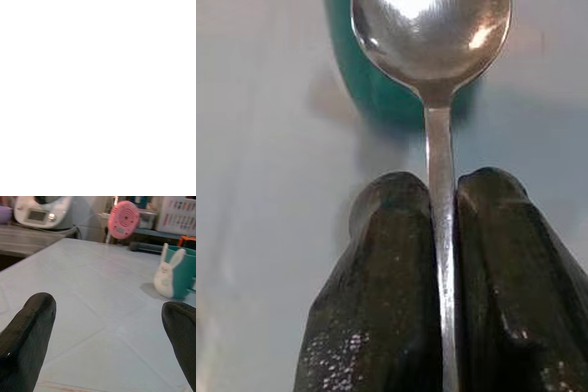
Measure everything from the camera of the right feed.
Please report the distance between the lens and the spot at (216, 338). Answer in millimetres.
155 millimetres
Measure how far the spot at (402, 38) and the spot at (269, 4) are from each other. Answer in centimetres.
29.7 centimetres
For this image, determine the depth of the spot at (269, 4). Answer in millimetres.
382 millimetres
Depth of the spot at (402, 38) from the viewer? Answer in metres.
0.121 metres
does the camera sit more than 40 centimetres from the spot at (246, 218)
No
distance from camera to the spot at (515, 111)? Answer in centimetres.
24.2 centimetres
